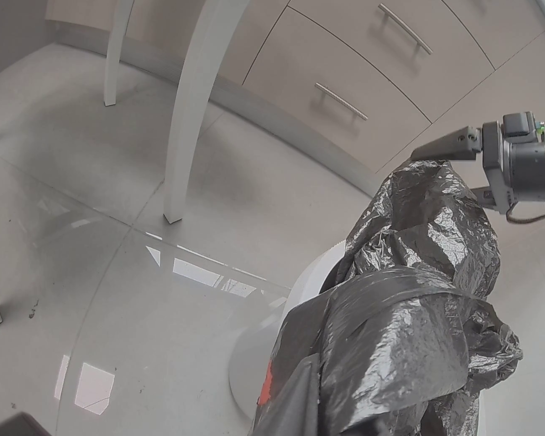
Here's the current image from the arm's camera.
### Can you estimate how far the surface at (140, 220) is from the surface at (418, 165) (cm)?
41 cm

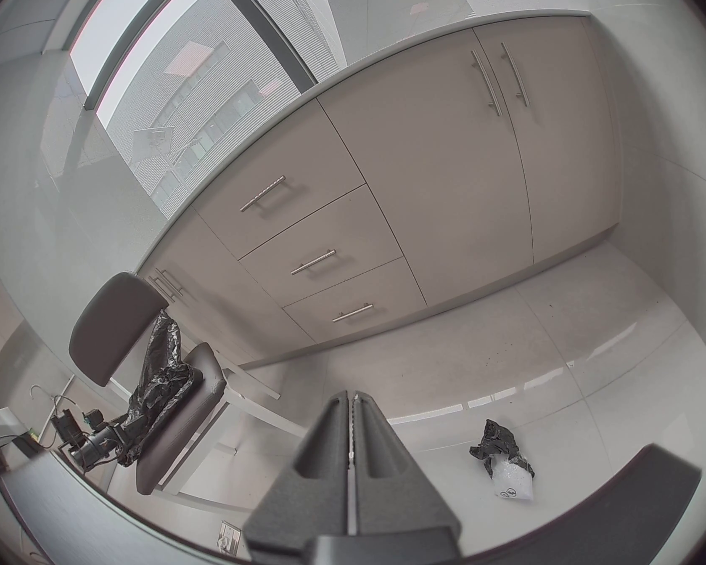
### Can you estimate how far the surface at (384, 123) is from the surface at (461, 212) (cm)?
28 cm

